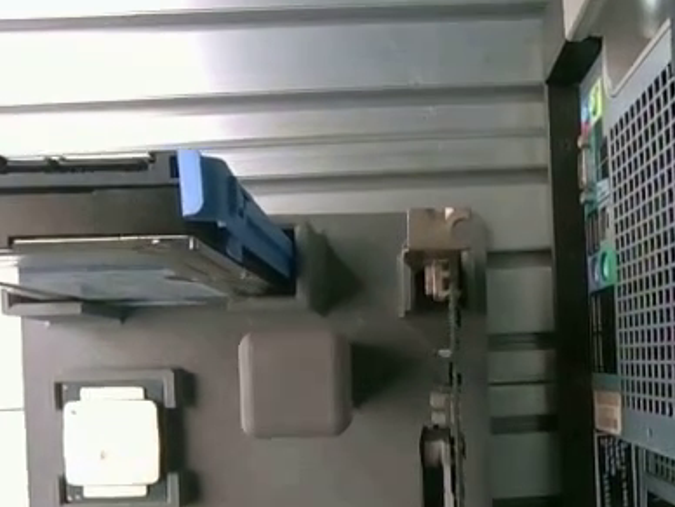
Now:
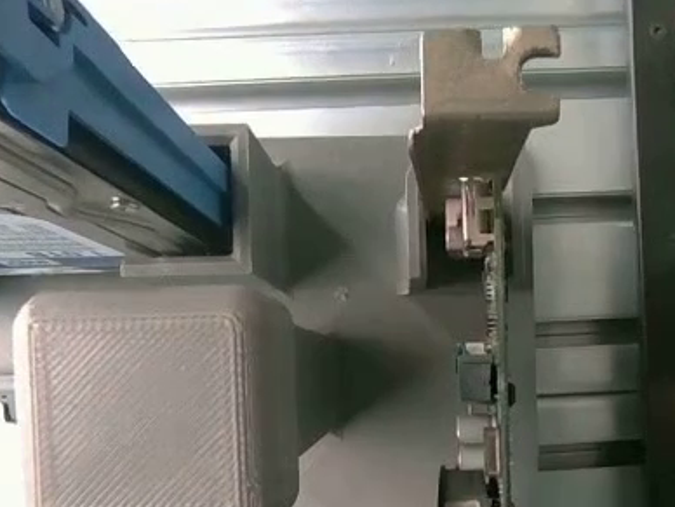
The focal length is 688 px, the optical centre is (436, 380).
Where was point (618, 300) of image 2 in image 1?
[544, 320]
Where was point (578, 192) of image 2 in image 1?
[518, 248]
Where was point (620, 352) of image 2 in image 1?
[546, 355]
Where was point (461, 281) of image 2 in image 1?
[438, 309]
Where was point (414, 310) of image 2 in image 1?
[407, 328]
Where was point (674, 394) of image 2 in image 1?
[577, 382]
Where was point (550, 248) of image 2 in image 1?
[499, 284]
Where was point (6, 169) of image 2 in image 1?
[205, 268]
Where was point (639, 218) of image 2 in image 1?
[554, 268]
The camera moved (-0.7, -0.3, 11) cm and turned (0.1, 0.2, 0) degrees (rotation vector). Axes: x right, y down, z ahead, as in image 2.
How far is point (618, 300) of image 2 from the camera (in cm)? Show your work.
Match in image 1: (544, 320)
Lens distortion: small
Corrected for the turn = (544, 320) rotated by (-0.1, -0.2, 0) degrees = (542, 321)
Parallax in x = 542 - 618 = -76 px
Pixels from centre = 542 - 436 = 106 px
Depth = (focal length * move right - pixels from centre * move ahead) / parallax = (688 * (-0.7) - 106 * 11) / (-76) = (-481.6 - 1166) / (-76) = -1647.6 / (-76) = 21.7 cm
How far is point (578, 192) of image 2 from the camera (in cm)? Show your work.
Match in image 1: (518, 248)
Lens distortion: small
Corrected for the turn = (518, 248) rotated by (-0.1, -0.2, 0) degrees = (516, 249)
Parallax in x = 516 - 578 = -62 px
Pixels from centre = 516 - 436 = 80 px
Depth = (focal length * move right - pixels from centre * move ahead) / parallax = (688 * (-0.7) - 80 * 11) / (-62) = (-481.6 - 880) / (-62) = -1361.6 / (-62) = 22.0 cm
